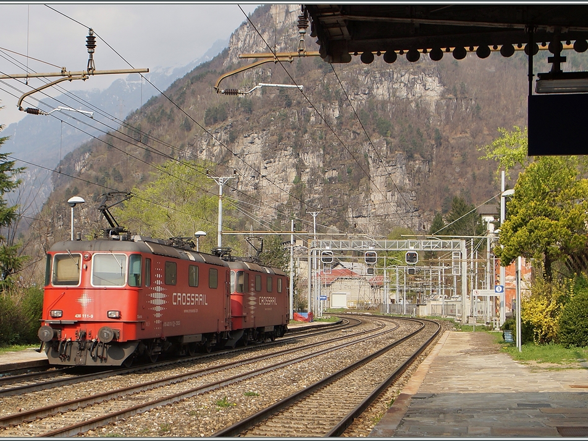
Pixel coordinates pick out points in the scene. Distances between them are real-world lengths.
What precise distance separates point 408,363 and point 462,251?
30918mm

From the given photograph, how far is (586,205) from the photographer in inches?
942

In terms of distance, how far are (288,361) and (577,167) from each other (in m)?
18.6

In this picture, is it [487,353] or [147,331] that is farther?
[487,353]

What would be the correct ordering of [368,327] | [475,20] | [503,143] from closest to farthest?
[475,20], [503,143], [368,327]

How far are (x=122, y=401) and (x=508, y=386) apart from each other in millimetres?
7420

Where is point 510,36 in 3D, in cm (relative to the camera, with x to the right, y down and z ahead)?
(254, -215, 818)

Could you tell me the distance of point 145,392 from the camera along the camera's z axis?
13.3 metres

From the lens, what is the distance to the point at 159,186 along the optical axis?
167ft

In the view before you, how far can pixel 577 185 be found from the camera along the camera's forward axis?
2419 centimetres

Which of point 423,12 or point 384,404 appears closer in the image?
point 423,12

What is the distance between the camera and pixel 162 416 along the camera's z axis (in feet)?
34.7

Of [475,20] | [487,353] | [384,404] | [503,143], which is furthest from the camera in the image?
[503,143]

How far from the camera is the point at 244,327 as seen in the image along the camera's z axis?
991 inches

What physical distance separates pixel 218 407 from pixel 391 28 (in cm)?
665

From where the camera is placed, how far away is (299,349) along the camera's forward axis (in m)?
25.5

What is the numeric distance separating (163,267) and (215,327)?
474cm

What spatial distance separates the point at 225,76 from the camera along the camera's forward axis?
18.1m

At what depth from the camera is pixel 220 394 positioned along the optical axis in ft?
42.9

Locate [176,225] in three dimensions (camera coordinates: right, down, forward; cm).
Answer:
(-812, 32, 4904)

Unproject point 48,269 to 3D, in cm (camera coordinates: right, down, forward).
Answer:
(-593, 119, 1726)

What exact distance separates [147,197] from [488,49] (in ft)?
148
